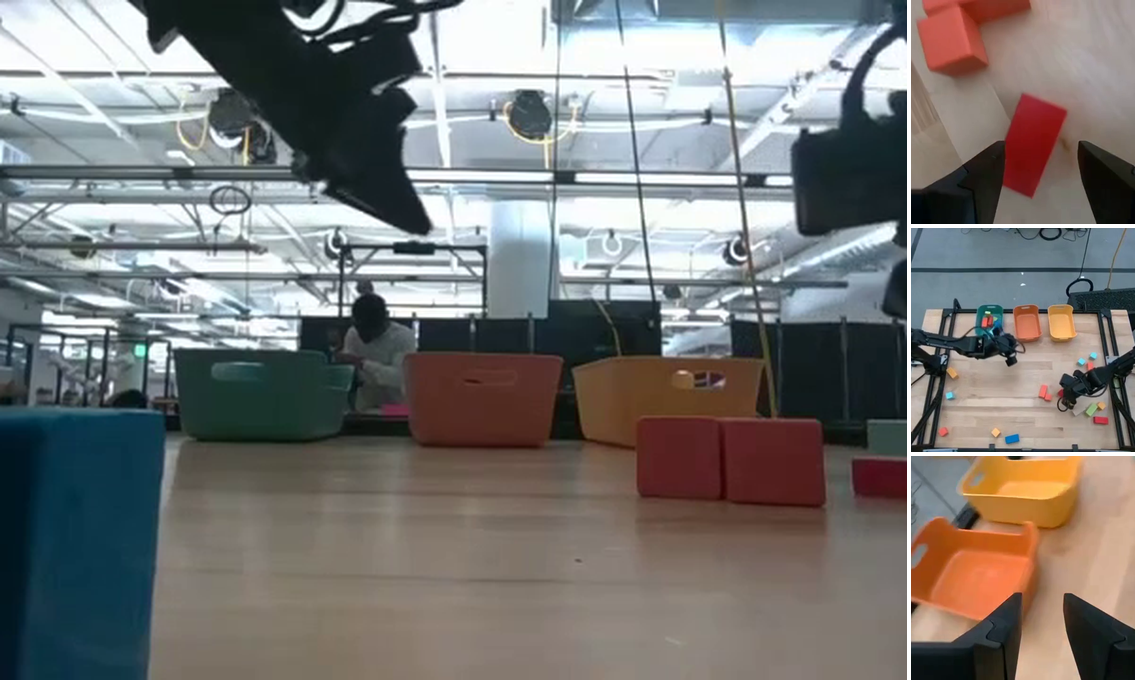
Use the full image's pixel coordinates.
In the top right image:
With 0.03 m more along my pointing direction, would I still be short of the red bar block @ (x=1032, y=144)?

no

